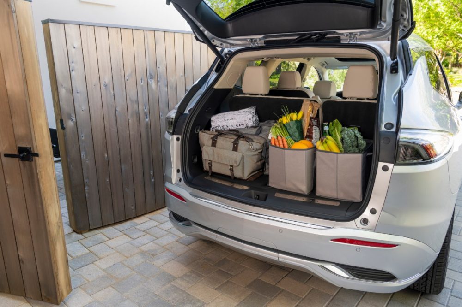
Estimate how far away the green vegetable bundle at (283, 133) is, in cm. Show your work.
Edge pixels: (271, 127), (293, 144)
Real size ≈ 19.6 cm
Size in the image = √((293 - 271)² + (144 - 127)²) = 28 px
Focal length ≈ 350 px
Depth = focal length × real size / size in the image = 350 × 19.6 / 28 = 245.0 cm
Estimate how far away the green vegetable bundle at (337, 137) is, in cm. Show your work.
Edge pixels: (337, 119), (339, 151)
Real size ≈ 21.2 cm
Size in the image = √((339 - 337)² + (151 - 119)²) = 32 px
Depth = focal length × real size / size in the image = 350 × 21.2 / 32 = 231.9 cm
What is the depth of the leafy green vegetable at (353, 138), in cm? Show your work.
Edge pixels: (353, 126), (353, 152)
Real size ≈ 16.2 cm
Size in the image = 152 - 126 = 26 px
Depth = focal length × real size / size in the image = 350 × 16.2 / 26 = 218.1 cm
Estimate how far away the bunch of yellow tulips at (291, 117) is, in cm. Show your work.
Edge pixels: (277, 120), (303, 114)
Real size ≈ 19.7 cm
Size in the image = √((303 - 277)² + (120 - 114)²) = 27 px
Depth = focal length × real size / size in the image = 350 × 19.7 / 27 = 255.4 cm
